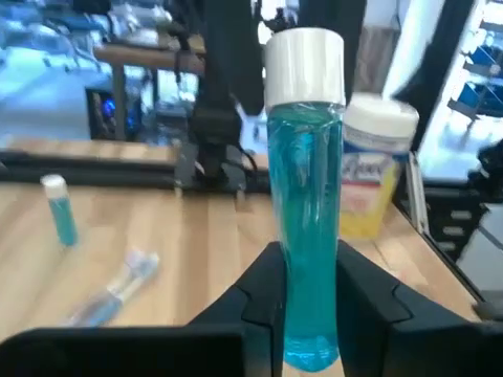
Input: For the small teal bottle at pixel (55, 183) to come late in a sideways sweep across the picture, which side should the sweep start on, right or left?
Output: right
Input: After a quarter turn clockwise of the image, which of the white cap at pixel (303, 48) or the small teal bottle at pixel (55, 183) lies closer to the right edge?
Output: the white cap
